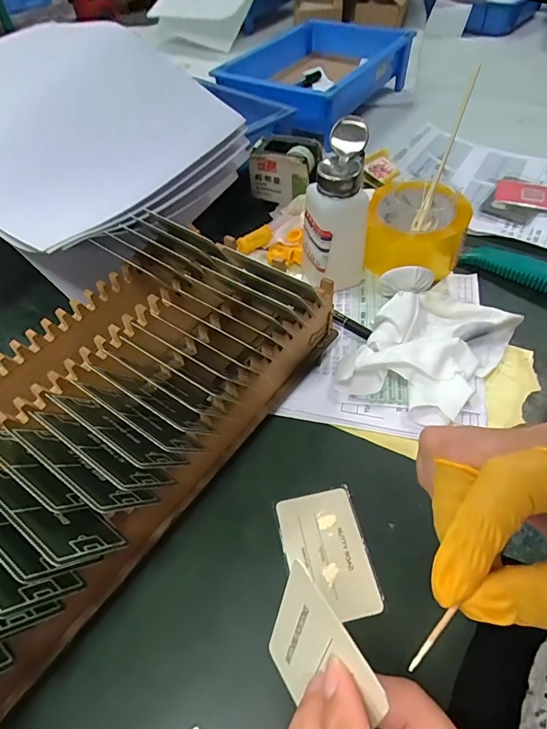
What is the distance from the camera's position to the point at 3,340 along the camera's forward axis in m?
0.439

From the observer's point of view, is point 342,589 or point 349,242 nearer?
point 342,589

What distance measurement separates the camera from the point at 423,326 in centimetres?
42.1

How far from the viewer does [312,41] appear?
0.739m

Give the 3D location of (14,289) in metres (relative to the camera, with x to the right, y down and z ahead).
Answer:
(-0.286, -0.083, 0.480)

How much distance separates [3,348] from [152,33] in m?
0.896

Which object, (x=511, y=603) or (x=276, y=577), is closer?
(x=511, y=603)

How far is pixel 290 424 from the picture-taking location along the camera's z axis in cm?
36.6

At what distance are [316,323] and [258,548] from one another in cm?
18.3

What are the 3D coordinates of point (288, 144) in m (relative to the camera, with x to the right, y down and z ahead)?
(0.018, -0.256, 0.505)

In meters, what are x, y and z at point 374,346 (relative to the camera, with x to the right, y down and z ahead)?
(0.092, -0.016, 0.394)

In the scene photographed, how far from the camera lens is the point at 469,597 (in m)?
0.146

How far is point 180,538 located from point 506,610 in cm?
21.9

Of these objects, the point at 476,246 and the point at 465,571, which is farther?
the point at 476,246

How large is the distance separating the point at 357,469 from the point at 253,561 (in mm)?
104

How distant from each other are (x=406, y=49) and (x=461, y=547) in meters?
0.737

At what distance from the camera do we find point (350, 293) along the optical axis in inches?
17.96

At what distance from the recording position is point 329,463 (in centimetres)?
34.2

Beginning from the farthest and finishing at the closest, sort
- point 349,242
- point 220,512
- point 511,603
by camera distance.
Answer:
1. point 349,242
2. point 220,512
3. point 511,603

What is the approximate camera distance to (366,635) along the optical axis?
26.7 centimetres

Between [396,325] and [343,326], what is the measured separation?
5.2 cm

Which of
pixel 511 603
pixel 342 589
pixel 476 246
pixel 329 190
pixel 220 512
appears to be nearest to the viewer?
pixel 511 603

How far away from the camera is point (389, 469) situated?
33.9cm
